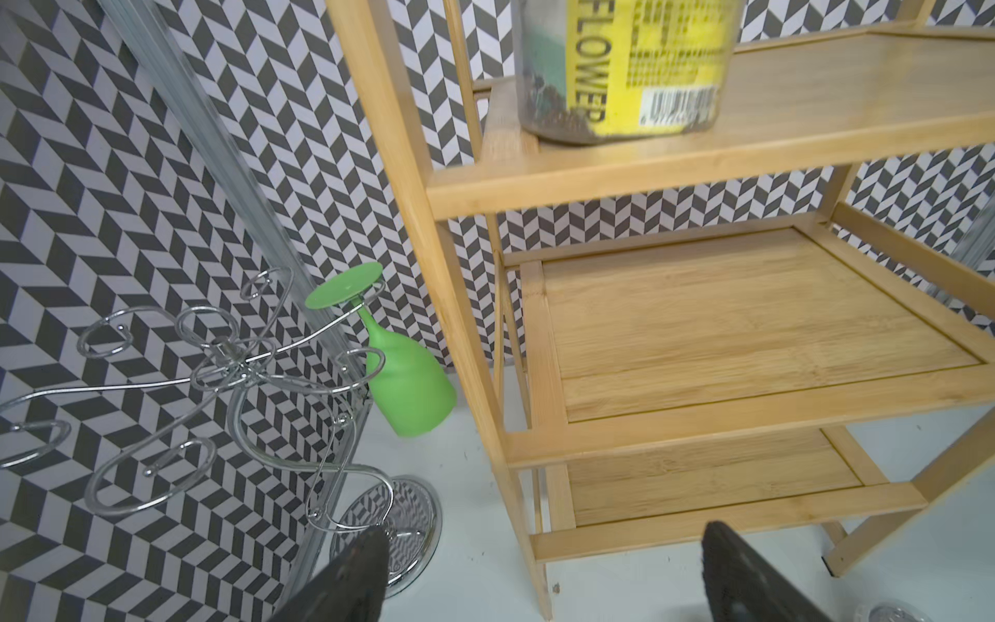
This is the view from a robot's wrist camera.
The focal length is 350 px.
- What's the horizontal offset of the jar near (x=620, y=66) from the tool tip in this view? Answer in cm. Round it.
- right: 3 centimetres
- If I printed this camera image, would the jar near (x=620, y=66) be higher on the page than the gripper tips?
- yes
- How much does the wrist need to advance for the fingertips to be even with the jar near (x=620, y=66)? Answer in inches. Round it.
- approx. 3 inches
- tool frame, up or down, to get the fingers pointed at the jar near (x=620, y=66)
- up
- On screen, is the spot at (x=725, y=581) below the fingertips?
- yes
